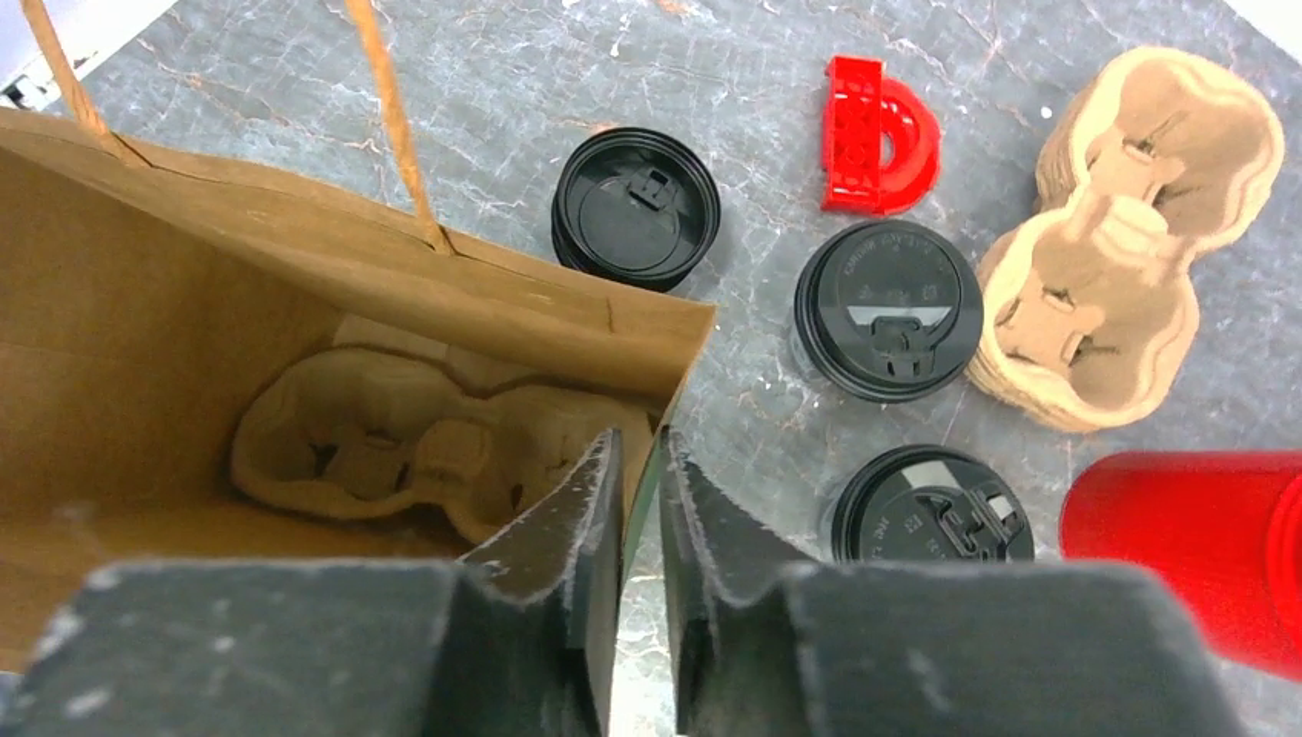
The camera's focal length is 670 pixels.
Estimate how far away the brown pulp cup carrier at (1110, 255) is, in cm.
36.9
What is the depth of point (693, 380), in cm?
40.9
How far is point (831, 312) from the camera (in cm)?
30.8
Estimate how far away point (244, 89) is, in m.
0.43
